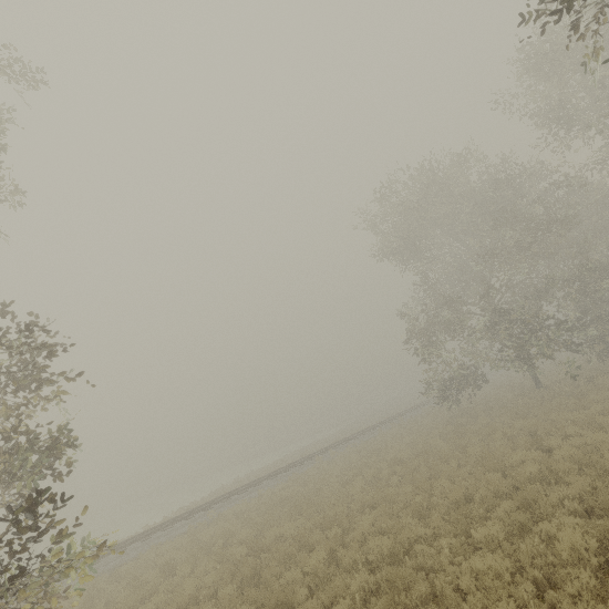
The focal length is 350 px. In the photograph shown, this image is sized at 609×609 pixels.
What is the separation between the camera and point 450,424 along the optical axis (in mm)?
22091

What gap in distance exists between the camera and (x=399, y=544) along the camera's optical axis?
900 centimetres

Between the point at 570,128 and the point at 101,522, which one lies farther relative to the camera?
the point at 101,522

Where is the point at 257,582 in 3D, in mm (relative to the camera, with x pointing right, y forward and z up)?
(-1297, 10037, -7730)

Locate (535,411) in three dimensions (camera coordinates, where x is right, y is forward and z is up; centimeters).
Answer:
(1120, 1723, -515)

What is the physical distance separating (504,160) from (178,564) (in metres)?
27.5

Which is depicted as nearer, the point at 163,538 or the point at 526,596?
the point at 526,596

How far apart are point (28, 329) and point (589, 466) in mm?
12684

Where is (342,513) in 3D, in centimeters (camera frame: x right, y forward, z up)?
(128, 1187, -688)

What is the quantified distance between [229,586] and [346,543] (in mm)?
3289

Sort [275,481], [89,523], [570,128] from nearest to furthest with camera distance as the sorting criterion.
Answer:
[570,128]
[275,481]
[89,523]

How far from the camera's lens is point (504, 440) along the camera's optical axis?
14.0m

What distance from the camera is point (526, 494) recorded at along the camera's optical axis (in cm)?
813

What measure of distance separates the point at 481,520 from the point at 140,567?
15065 millimetres

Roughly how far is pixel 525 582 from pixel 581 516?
2903 millimetres

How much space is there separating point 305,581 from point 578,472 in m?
7.20

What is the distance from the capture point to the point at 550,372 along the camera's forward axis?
90.7ft

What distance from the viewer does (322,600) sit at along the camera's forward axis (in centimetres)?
705

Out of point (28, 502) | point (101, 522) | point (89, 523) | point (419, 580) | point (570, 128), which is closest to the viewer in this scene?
point (28, 502)

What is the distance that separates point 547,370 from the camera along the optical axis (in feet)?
101

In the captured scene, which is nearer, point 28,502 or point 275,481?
point 28,502

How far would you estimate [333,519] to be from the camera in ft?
36.9
